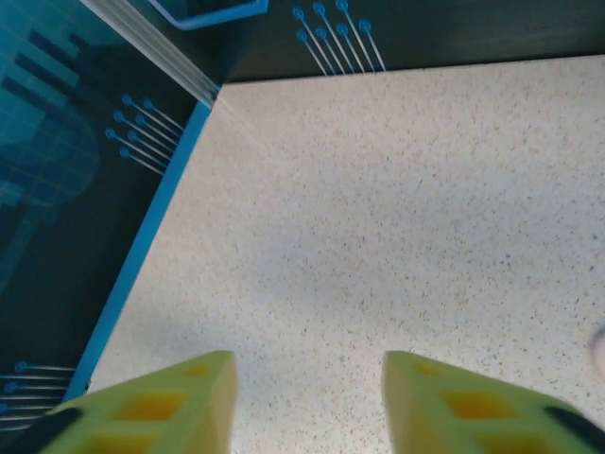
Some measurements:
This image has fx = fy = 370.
**How far from the camera would you say the spot at pixel <474, 158> is? Measure in meters.**
0.450 m.

**Find the distance between the spot at pixel <307, 26> and the camera. Measure in meters.**
0.549 m.

**What distance separates the spot at pixel <40, 123> from the camera? Measure in meters.**
0.606 m.

